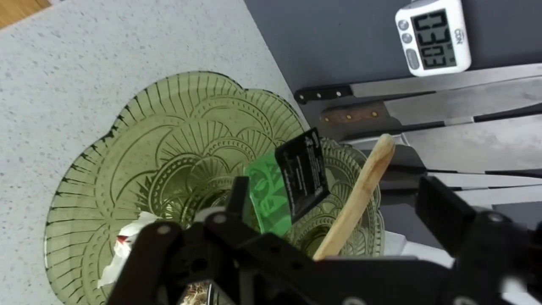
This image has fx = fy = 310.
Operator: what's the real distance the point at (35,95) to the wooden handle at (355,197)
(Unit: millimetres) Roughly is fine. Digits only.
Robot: 327
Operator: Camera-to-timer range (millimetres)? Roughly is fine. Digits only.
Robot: 317
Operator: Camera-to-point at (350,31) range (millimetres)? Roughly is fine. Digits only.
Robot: 396
